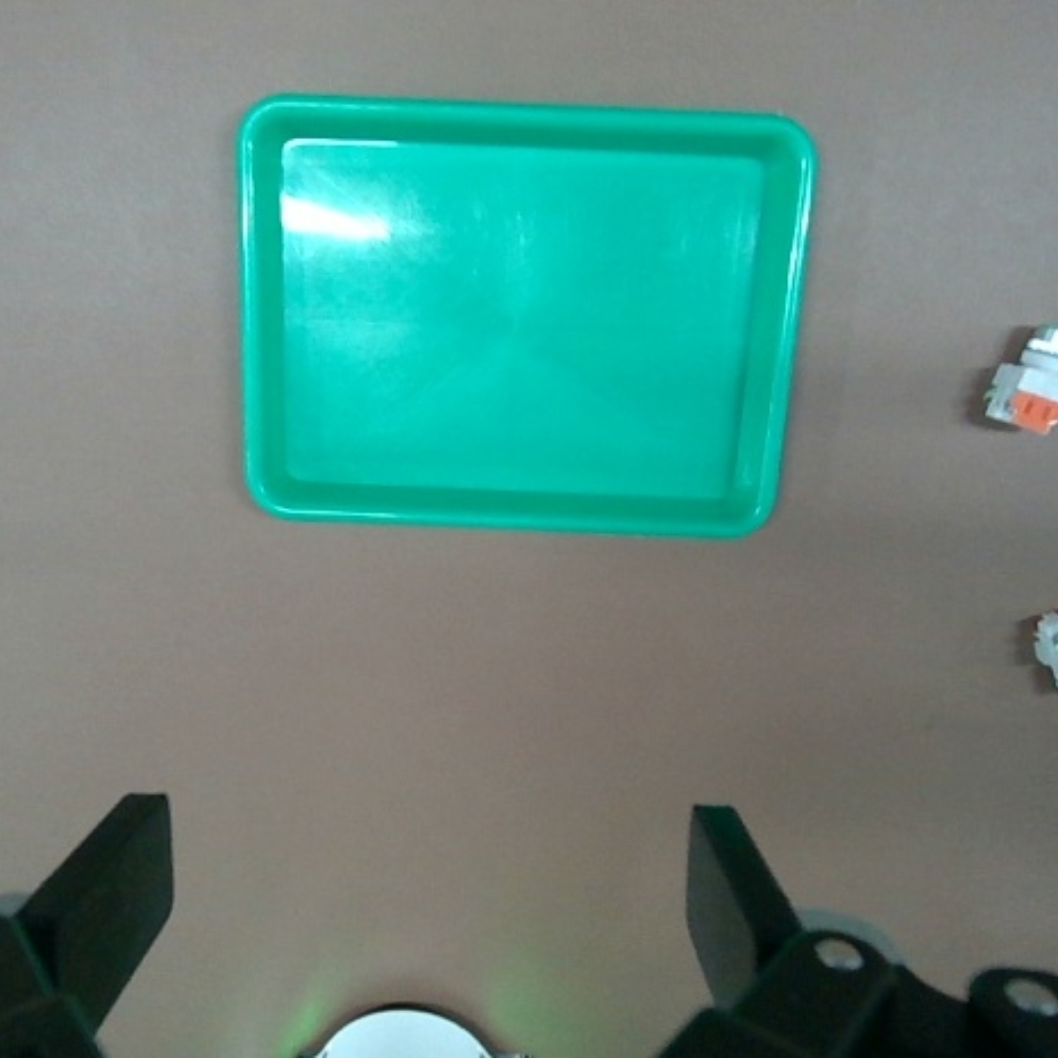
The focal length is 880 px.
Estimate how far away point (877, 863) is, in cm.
65.8
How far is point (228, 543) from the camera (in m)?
0.59
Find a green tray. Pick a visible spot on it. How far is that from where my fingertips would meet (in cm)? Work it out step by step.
Where the fingertips would meet: at (431, 855), depth ~ 16.4 cm
Green tray: at (521, 309), depth ~ 55.3 cm
Ahead = object depth - fingertip depth = 55.3 - 16.4 = 38.9 cm
Right of the fingertips ~ 3.2 cm
Down from the fingertips ~ -19.6 cm
Straight-line distance = sqrt(ahead**2 + right**2 + down**2) = sqrt(38.9**2 + 3.2**2 + (-19.6)**2) = 43.7 cm
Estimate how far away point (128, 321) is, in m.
0.56
